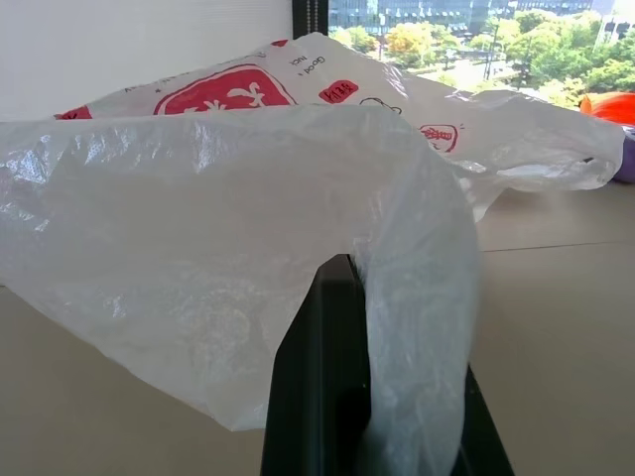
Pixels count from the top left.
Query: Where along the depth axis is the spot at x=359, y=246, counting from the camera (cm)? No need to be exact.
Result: ~9 centimetres
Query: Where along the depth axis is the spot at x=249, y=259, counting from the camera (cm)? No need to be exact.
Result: ~12 centimetres
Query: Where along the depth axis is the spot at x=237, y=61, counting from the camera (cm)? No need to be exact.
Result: ~28 centimetres
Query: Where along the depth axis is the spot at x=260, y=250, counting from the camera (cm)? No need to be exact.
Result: ~12 centimetres
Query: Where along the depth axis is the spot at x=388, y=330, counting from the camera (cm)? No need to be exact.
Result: ~6 centimetres
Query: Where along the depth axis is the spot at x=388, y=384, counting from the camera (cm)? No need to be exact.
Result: ~6 centimetres
